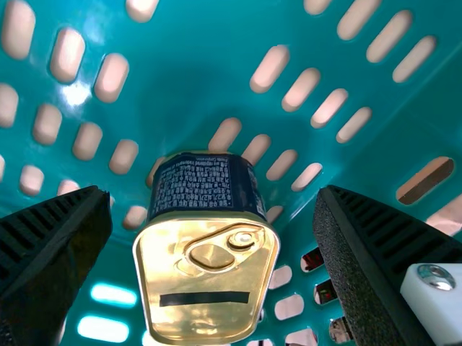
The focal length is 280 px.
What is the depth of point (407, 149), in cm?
12.9
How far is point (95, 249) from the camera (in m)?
0.104
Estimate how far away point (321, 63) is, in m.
0.124
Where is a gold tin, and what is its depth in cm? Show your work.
Pixel: (204, 261)
Opposite edges: (133, 249), (278, 249)
Apparent span = 278 - 133 = 145 px
Real span ~ 5.8 cm
Distance = focal length * real span / apparent span = 280 * 5.8 / 145 = 11.2 cm
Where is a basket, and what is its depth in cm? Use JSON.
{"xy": [330, 91], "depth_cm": 13.1}
